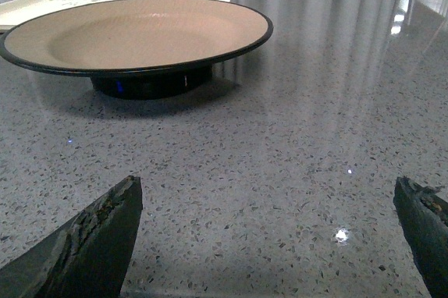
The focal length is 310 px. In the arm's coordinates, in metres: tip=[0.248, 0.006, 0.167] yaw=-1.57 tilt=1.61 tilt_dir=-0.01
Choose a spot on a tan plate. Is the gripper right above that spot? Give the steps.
Tan plate: pixel (151, 36)
Where the gripper would land: (260, 284)
Error right in the image: about -0.101 m
Error up in the image: about 0.262 m
Image right, in the arm's axes = (cos(yaw), sin(yaw)) = (cos(-1.57), sin(-1.57)) = (0.001, -1.000)
Image up, in the arm's axes = (-sin(yaw), cos(yaw)) = (1.000, 0.001)
Move = error right * image right + error up * image up = -0.101 * (0.001, -1.000) + 0.262 * (1.000, 0.001) = (0.262, 0.101) m
New position = tip + move = (0.248, 0.006) + (0.262, 0.101) = (0.510, 0.107) m
Distance to move = sqrt(0.262^2 + 0.101^2) = 0.281 m
Lined up (within 0.02 m)? 0.281 >= 0.02, so no
